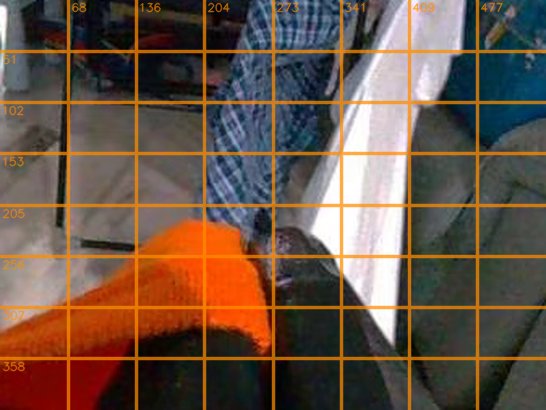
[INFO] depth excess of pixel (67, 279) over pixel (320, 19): 51.7 cm
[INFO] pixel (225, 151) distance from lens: 71.6 cm
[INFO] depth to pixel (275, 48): 70.3 cm
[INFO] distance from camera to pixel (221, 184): 72.2 cm
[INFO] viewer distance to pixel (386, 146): 79.3 cm
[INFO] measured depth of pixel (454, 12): 80.1 cm
